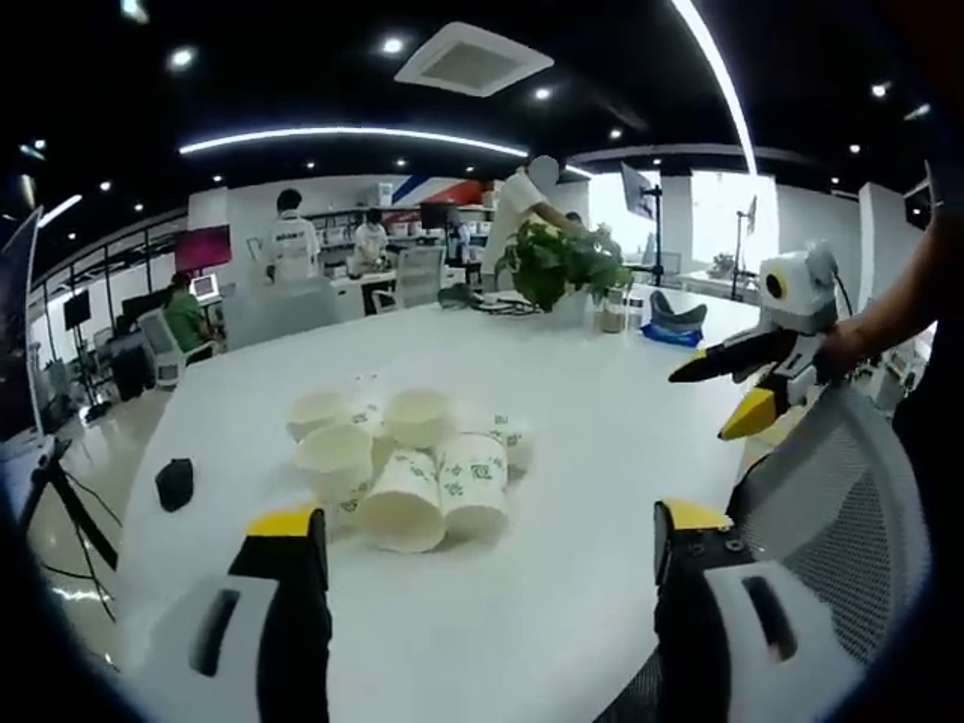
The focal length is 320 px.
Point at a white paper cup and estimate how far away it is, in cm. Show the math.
Location: (416, 413)
Edge pixels: (384, 418), (449, 418)
Size in the image = 449 - 384 = 65 px
Actual size: about 6.4 cm
Distance from the camera = focal length * actual size / size in the image = 320 * 6.4 / 65 = 31.5 cm
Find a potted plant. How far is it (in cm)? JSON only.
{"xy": [553, 264], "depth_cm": 78.5}
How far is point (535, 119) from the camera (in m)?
3.468
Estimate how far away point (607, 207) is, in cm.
515.6
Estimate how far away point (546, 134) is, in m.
3.971
